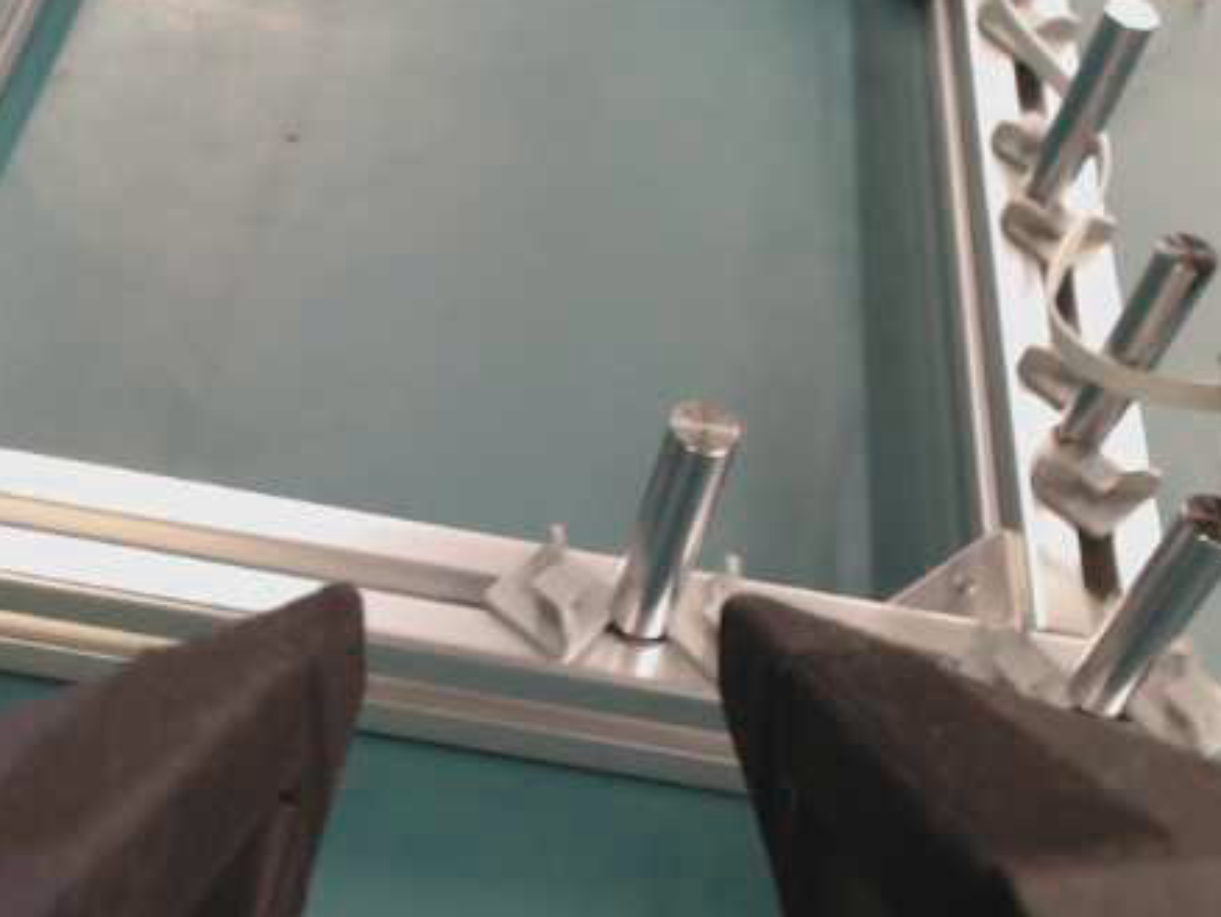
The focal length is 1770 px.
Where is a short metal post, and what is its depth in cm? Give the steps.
Pixel: (701, 441)
Edges: (638, 511), (707, 534)
Apparent size = sqrt((707 - 638)^2 + (534 - 511)^2) = 73 px
Physical size: about 1.3 cm
Distance = focal length * physical size / apparent size = 1770 * 1.3 / 73 = 31.5 cm
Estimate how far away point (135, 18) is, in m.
0.48
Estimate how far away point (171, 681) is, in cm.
11.2
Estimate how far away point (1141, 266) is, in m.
0.48
